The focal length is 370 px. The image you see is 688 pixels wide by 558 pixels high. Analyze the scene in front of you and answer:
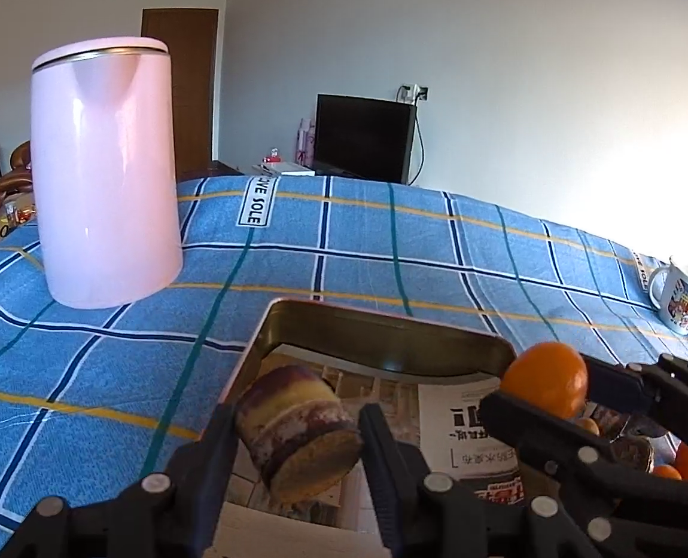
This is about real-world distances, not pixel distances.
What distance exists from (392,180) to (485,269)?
4.466 ft

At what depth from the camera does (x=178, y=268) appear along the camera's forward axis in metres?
0.314

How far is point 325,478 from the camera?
95 millimetres

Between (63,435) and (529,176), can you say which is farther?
(529,176)

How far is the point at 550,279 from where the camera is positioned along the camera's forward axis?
1.359 ft

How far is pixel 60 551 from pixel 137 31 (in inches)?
176.07

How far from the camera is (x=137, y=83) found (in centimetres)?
20.4

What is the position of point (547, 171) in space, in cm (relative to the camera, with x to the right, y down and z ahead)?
(79.7, -43.4, 122.3)

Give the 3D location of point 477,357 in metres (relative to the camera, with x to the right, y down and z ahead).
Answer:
(0.084, 0.047, 0.215)

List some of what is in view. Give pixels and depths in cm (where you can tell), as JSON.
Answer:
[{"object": "printed mug", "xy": [681, 295]}, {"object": "open pink tin", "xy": [384, 337], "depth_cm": 21.8}, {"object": "tall pink kettle", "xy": [102, 164], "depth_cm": 21.2}, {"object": "blue checked tablecloth", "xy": [367, 247], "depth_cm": 39.2}]

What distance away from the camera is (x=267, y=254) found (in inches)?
14.15

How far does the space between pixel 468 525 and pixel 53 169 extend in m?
0.304

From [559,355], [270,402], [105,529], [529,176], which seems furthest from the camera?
[529,176]

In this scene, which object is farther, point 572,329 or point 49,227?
point 572,329

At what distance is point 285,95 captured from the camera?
8.651 ft

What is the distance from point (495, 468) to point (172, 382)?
0.627ft

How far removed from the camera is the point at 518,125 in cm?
127.4

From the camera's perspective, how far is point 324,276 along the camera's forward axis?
34.1 cm
